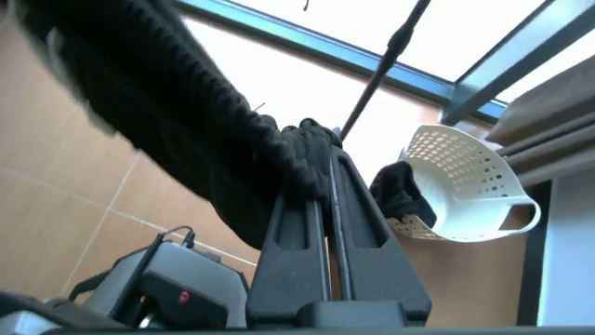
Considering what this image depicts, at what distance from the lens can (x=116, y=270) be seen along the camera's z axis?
86.1 centimetres

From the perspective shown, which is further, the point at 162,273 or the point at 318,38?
the point at 318,38

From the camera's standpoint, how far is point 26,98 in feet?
4.05

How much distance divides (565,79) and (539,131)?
0.644 ft

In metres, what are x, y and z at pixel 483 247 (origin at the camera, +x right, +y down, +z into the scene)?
(0.817, 0.340, 1.293)

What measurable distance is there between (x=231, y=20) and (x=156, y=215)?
0.93 m

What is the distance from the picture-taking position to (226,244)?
1.15m

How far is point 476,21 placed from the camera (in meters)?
1.11

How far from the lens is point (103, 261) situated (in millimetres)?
1091

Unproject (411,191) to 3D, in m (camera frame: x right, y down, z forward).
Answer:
(0.368, 0.069, 0.953)

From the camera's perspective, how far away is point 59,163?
3.847ft

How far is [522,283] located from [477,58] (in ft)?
3.20

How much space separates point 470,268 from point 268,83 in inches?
46.65

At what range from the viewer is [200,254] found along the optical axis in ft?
2.94

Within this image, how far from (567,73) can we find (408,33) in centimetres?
90.2

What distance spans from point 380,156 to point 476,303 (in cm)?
71.1

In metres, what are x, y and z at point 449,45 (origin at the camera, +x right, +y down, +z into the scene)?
(0.646, -0.523, 1.250)

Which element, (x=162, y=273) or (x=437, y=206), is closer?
(x=162, y=273)

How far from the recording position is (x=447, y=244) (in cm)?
127.6

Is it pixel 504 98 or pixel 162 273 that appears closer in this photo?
pixel 162 273

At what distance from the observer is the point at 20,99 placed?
1.23 meters
